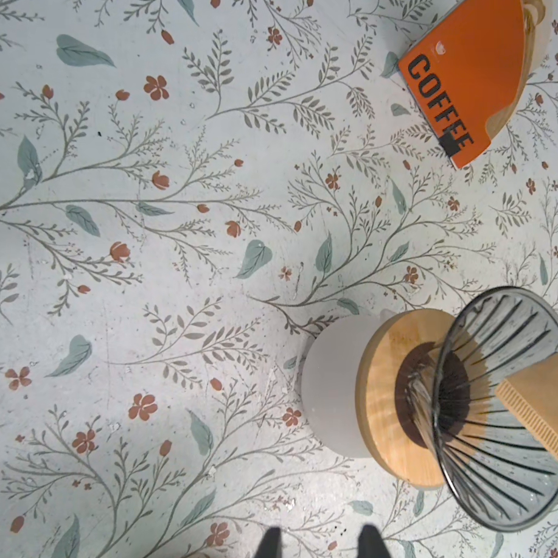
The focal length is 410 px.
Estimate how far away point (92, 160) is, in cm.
25.9
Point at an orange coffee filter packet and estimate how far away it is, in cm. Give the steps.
Pixel: (469, 77)
Edges: (451, 12), (523, 88)
Size in pixels = sqrt((523 - 451)**2 + (88 - 12)**2) = 105 px
Real size ~ 8.1 cm
Depth = focal length * real size / size in pixels = 410 * 8.1 / 105 = 31.6 cm
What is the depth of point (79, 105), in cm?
25.7
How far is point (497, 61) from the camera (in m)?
0.33
